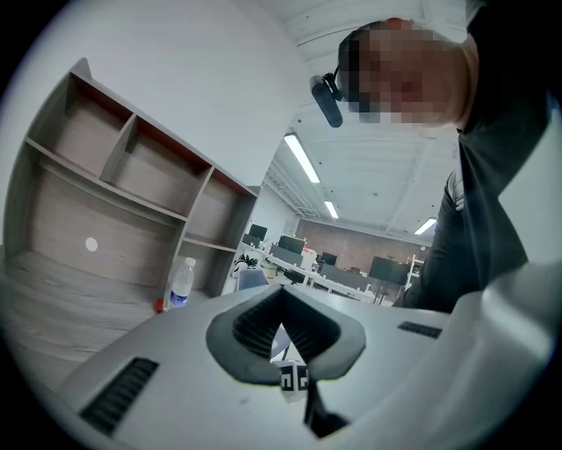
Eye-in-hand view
**Question:** What's the 3D distance the point at (251, 185) to the point at (242, 243)?
**Answer:** Best guess: 280 cm.

**Question:** Give me the depth of the point at (270, 204).
**Answer:** Its depth is about 418 cm.

**Question:** what depth is the point at (230, 240) at
**Answer:** It's 61 cm away.

**Question:** The point at (350, 144) or the point at (251, 185): which one is farther away from the camera?
**Answer:** The more distant is the point at (350, 144).

**Question:** Camera distance of the point at (242, 243)?
**Answer:** The point at (242, 243) sits about 330 cm away.

**Question:** The point at (183, 224) is less than 60 cm from camera, true?
**Answer:** yes

**Question:** Estimate how far from the lens the point at (378, 184) is.
**Answer:** Depth: 226 cm.

